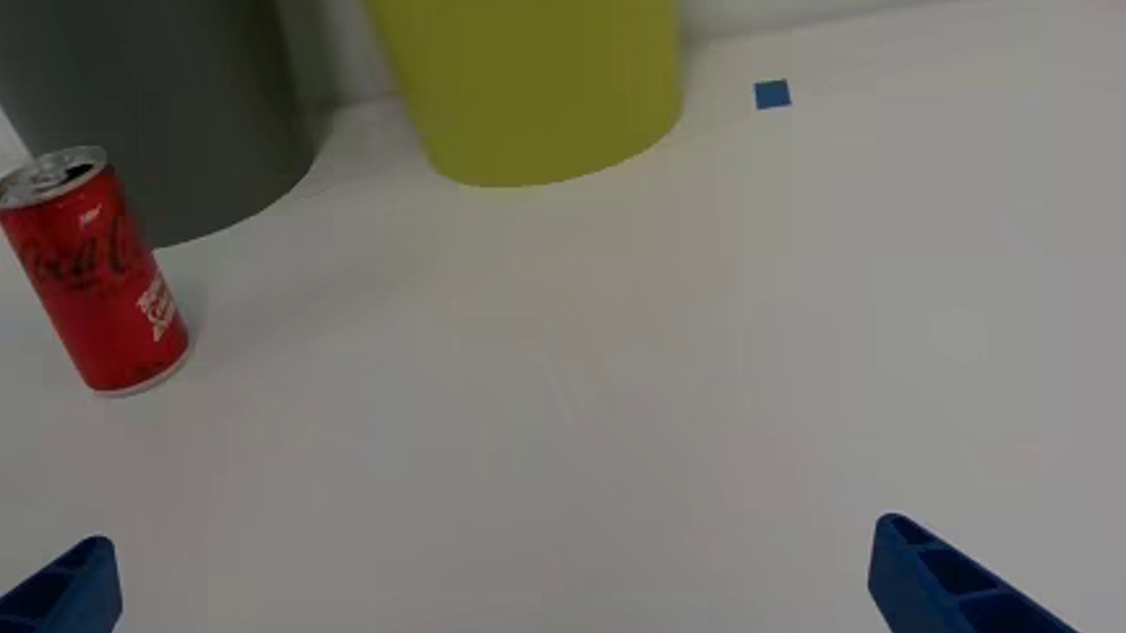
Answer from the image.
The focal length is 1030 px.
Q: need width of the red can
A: 4.9 cm.
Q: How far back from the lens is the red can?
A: 42.6 cm.
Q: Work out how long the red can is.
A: 11.3 cm.
